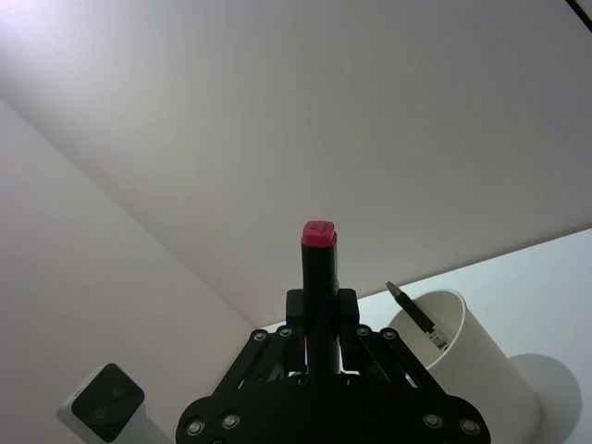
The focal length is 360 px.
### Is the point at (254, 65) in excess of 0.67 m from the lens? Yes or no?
No

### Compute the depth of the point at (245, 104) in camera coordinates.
0.523 m

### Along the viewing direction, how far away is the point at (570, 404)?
0.276 m

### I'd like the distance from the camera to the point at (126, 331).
0.898 m

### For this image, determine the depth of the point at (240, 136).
0.574 m

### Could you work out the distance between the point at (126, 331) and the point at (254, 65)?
0.739 m

